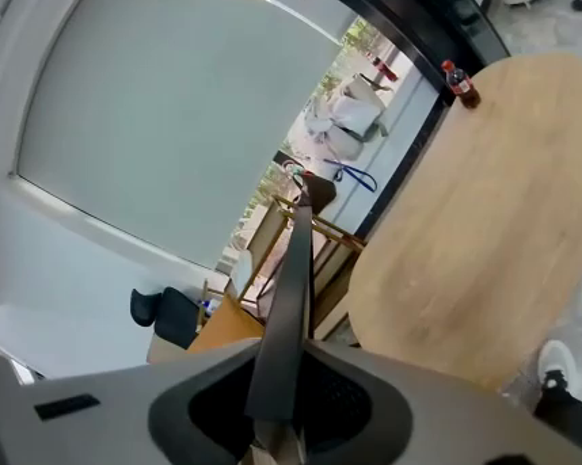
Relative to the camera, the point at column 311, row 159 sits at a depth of 47.5 inches.
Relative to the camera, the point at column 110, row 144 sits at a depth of 37.7 inches.
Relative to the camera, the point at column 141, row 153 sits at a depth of 40.6 inches.
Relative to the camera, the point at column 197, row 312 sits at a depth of 39.8 inches.
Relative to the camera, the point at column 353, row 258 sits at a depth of 49.8 inches.
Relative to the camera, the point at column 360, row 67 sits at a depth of 42.1 inches.
